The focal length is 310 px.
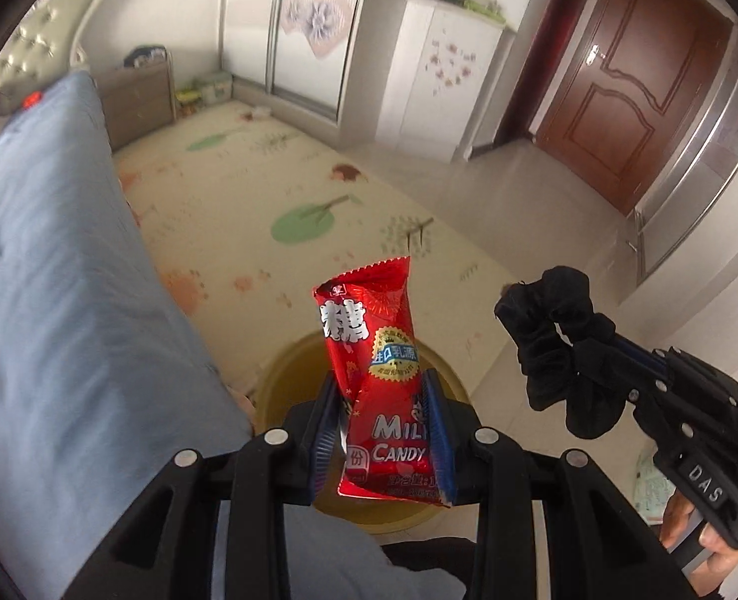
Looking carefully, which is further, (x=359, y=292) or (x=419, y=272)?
(x=419, y=272)

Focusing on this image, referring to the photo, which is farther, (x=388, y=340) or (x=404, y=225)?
(x=404, y=225)

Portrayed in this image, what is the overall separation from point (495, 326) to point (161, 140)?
1.665 metres

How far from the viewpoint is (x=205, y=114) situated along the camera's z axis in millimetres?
1299

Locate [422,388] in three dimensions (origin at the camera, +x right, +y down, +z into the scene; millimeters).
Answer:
(19, 33, 109)

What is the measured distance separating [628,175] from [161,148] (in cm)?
281.4

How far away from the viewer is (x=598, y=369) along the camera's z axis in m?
0.110

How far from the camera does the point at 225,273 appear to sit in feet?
2.467

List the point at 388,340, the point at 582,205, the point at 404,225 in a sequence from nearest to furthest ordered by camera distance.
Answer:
the point at 388,340, the point at 404,225, the point at 582,205

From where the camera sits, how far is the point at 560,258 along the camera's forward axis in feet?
3.566

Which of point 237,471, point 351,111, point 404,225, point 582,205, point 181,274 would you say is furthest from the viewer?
point 582,205

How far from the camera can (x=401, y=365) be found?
0.358 ft

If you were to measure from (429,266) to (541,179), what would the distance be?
120.9 cm

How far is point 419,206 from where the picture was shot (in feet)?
3.476

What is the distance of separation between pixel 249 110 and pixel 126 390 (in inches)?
68.69

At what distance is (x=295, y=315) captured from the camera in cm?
72.3

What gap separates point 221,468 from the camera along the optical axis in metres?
0.069

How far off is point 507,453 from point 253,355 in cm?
65.5

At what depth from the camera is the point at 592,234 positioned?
1.292 m

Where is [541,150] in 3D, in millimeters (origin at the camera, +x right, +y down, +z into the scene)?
(1289, -1134, 1849)

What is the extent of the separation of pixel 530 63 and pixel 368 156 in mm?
1084

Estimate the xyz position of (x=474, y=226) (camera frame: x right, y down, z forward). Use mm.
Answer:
(388, -275, 1068)

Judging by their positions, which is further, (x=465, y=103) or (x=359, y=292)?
(x=465, y=103)
